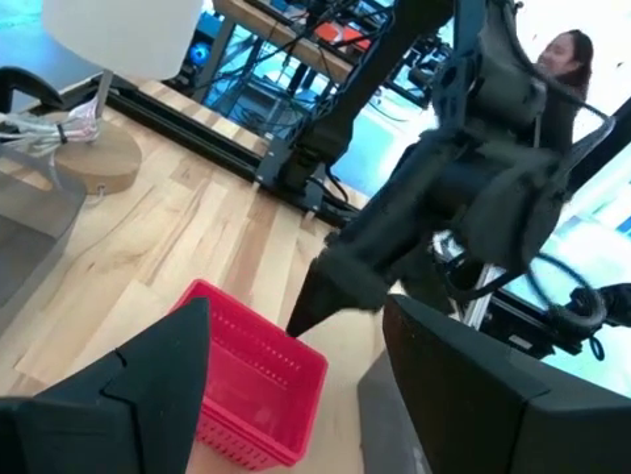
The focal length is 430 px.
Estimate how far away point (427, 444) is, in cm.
8.5
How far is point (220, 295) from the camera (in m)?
0.414
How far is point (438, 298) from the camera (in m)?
0.349
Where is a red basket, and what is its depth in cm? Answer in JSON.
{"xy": [267, 370], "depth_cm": 43.4}
